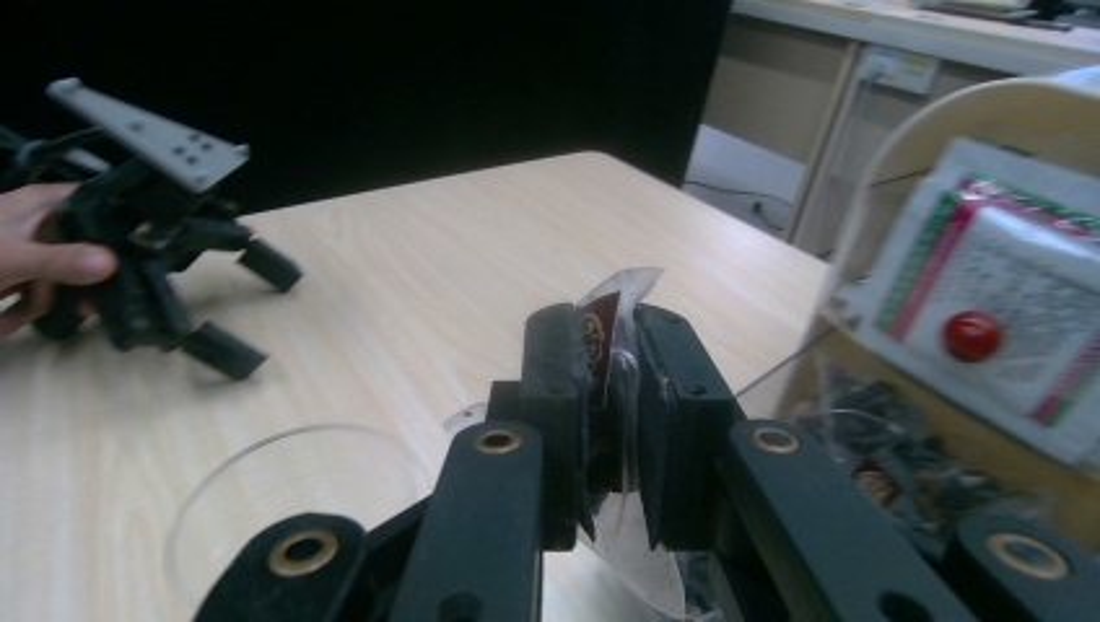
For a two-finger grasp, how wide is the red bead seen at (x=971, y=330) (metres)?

around 0.017 metres

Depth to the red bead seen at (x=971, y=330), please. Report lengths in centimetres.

around 18.5 centimetres

